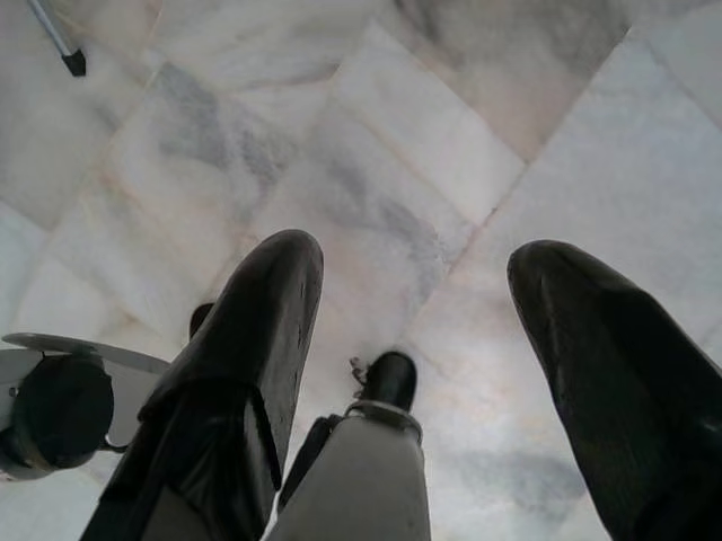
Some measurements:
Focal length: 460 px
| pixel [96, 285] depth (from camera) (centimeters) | 70.7 |
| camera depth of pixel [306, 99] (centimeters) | 67.8 |
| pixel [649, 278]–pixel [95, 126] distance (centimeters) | 85.1 |
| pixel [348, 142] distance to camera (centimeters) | 67.0 |
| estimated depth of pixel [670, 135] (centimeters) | 62.6 |
